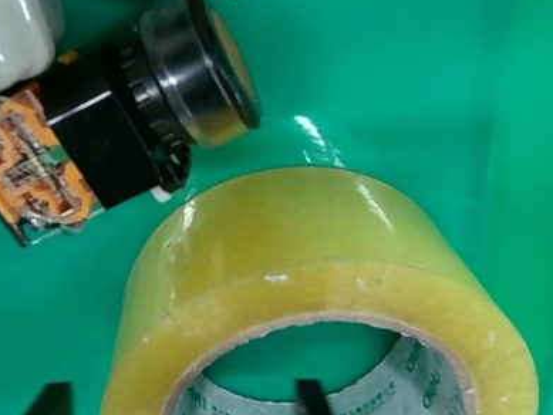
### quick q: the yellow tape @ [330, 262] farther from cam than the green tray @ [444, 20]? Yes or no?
no

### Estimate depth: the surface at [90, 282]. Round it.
17 centimetres

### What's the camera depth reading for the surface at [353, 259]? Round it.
12 centimetres

